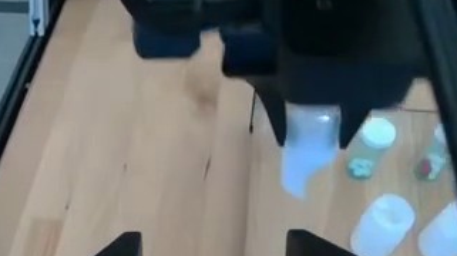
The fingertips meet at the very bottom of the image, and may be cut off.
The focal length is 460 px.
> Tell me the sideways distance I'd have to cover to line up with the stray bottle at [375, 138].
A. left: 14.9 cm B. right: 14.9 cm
B
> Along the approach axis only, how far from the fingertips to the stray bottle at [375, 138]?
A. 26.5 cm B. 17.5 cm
A
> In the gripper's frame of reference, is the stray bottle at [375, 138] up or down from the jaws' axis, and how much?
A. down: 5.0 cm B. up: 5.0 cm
A
